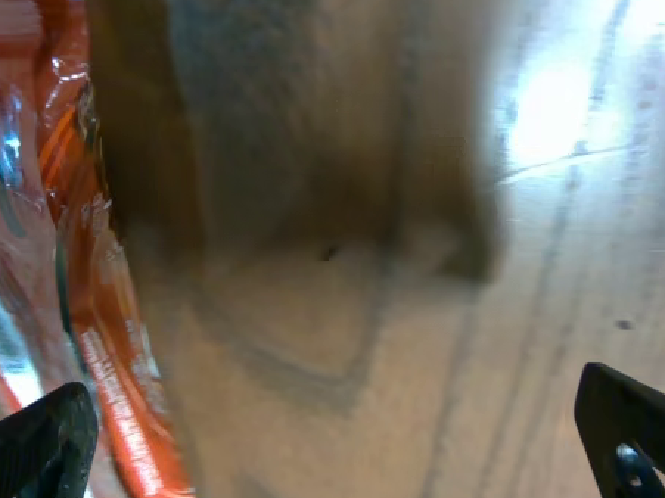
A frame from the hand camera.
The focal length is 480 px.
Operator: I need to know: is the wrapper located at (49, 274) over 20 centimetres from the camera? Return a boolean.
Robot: False
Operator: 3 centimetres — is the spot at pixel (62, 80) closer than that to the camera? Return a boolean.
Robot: False
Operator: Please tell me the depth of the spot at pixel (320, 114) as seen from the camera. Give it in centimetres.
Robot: About 9.3 centimetres.
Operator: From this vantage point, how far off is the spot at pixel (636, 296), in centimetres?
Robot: About 11.8 centimetres.
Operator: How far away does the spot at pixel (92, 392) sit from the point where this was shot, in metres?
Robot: About 0.118 metres.
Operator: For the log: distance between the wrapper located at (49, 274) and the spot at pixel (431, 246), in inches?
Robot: About 3.3 inches.
